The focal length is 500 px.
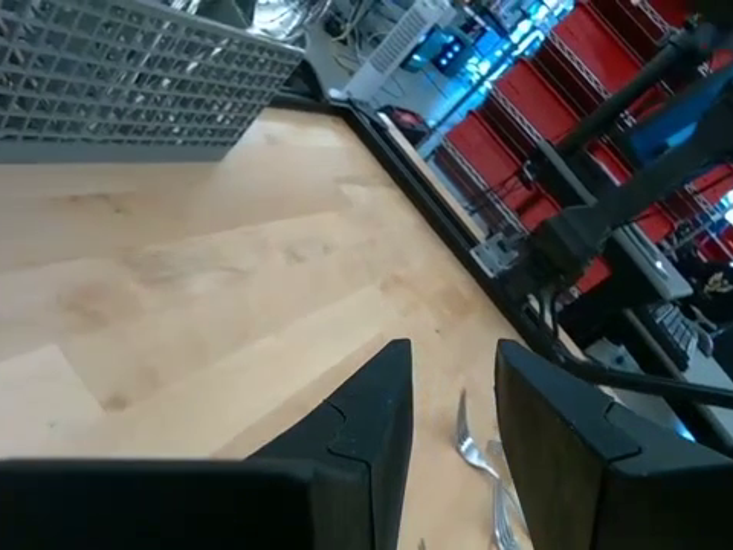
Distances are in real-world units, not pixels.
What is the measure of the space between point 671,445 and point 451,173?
2602 mm

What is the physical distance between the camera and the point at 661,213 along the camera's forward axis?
2212 mm

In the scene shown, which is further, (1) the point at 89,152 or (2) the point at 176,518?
(1) the point at 89,152

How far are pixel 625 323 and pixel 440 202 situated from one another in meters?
0.54

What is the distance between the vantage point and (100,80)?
306 mm

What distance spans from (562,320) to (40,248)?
102.5cm

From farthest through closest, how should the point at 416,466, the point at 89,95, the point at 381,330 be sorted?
the point at 381,330, the point at 416,466, the point at 89,95

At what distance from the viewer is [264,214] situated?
462 mm

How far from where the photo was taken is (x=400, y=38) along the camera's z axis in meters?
3.02

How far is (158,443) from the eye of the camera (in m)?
0.27

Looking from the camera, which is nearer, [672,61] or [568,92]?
[672,61]

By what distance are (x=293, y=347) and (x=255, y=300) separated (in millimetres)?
46

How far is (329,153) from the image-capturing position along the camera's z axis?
0.64 metres

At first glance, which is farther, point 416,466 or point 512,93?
point 512,93

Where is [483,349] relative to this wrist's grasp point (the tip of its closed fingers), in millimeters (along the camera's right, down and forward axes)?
(122, 69, 477)

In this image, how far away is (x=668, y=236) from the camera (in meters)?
2.21

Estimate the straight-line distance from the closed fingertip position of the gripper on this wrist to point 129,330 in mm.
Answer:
248

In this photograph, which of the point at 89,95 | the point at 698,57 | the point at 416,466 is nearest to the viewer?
the point at 89,95

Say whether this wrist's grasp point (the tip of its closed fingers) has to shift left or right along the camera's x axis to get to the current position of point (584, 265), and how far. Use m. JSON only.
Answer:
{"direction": "right", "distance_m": 0.276}

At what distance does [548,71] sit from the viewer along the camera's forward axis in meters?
2.25

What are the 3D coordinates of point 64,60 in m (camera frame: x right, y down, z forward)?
(-0.161, -0.115, 0.279)

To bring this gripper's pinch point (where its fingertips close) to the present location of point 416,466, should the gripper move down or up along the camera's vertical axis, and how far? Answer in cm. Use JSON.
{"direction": "down", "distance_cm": 13.0}

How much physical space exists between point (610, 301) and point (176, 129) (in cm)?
93.6

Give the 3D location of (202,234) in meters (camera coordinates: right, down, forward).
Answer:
(-0.125, -0.031, 0.392)

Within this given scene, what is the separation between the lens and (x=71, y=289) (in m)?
0.29

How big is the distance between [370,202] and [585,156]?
72.2 centimetres

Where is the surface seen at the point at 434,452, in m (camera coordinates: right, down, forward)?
(0.057, 0.149, 0.408)
